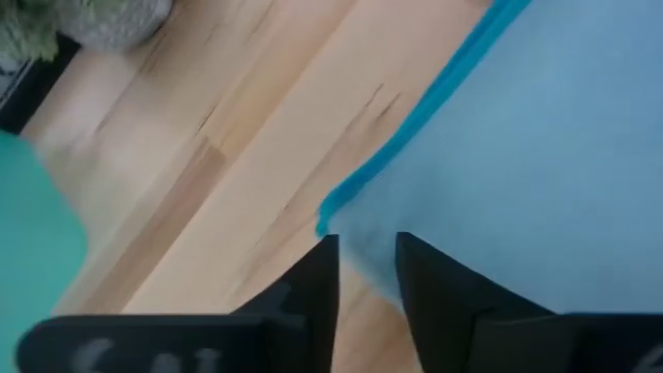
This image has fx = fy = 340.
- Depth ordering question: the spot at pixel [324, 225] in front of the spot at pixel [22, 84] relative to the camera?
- yes
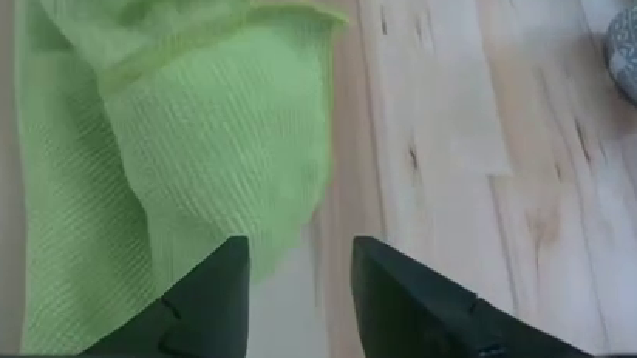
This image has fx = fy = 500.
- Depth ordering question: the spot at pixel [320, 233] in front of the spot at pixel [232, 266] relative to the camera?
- no
